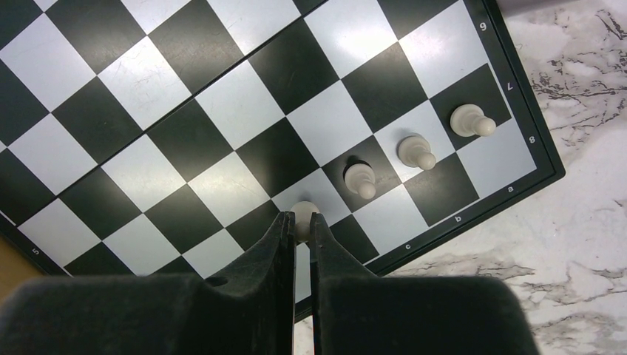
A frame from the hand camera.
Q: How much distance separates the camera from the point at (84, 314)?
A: 3.2 cm
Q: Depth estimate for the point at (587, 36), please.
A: 16.3 cm
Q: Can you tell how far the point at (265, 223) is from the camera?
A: 17.6 cm
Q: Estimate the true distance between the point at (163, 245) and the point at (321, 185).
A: 9.5 cm
